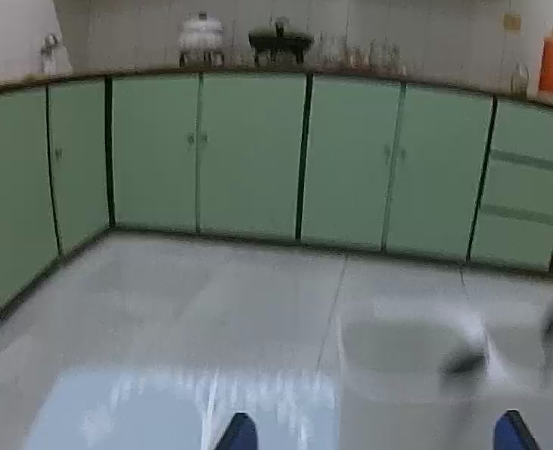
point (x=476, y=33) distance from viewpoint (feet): 7
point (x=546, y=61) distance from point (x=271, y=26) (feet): 4
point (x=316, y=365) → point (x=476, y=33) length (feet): 6
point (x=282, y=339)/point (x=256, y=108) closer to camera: point (x=282, y=339)
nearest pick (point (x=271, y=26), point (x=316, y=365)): point (x=316, y=365)
